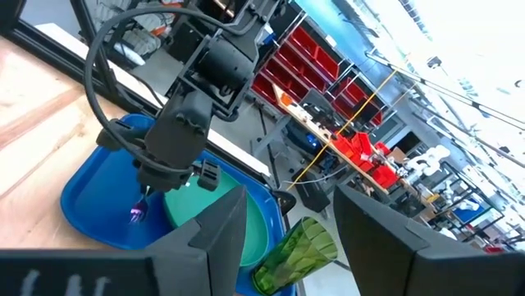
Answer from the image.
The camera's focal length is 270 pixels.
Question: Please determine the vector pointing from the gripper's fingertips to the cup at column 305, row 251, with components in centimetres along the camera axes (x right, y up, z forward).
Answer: 6.0, -14.9, 33.0

